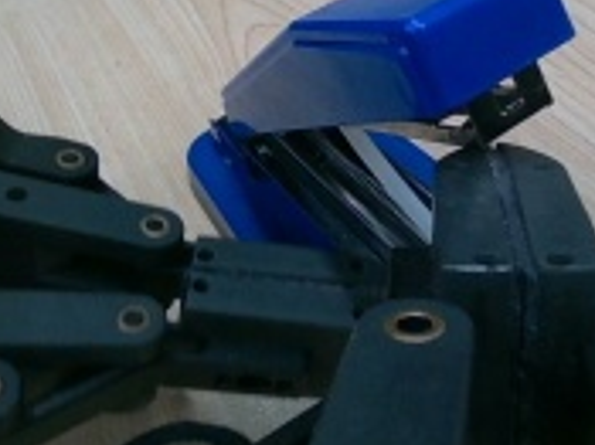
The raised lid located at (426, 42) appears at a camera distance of 0.073 meters.
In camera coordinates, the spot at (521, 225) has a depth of 0.083 meters.
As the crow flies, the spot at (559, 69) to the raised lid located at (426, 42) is 0.162 meters.
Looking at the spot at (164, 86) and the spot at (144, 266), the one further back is the spot at (164, 86).
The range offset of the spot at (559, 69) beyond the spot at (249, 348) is 0.091 meters.
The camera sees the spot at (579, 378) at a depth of 0.075 meters.
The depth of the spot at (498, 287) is 0.075 meters.
